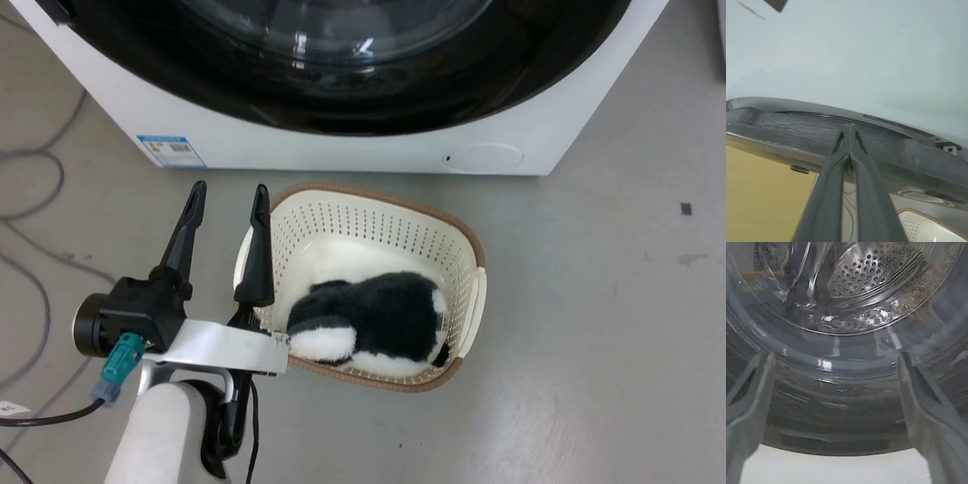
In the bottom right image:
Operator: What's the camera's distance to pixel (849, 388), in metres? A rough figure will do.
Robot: Around 0.38 metres.
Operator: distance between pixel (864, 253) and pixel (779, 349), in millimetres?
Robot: Around 152 millimetres.
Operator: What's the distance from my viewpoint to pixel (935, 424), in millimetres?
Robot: Around 71 millimetres.
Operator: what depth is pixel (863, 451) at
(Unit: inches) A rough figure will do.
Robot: Around 16 inches.
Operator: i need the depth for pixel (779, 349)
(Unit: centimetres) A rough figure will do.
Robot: Around 37 centimetres.
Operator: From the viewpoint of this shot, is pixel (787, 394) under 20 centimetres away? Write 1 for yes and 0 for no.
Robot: 0
